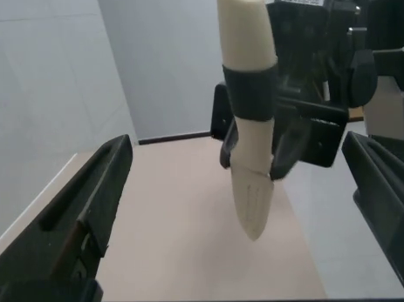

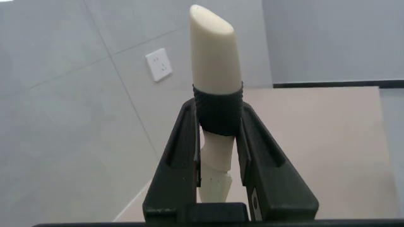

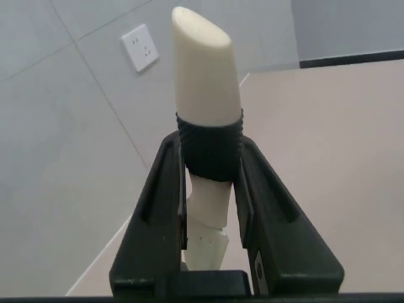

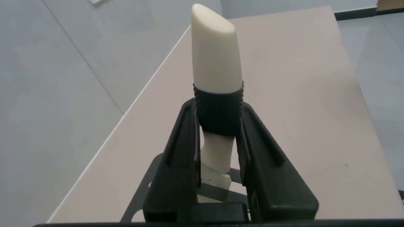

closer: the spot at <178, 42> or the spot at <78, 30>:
the spot at <78, 30>
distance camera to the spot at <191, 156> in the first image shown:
766 mm
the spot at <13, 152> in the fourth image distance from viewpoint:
346 mm
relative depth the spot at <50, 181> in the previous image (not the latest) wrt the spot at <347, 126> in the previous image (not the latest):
-168 mm
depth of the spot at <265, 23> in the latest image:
782 mm
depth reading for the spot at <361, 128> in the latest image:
371 mm
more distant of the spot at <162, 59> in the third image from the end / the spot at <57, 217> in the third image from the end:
the spot at <162, 59> in the third image from the end
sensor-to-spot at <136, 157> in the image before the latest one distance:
655 mm
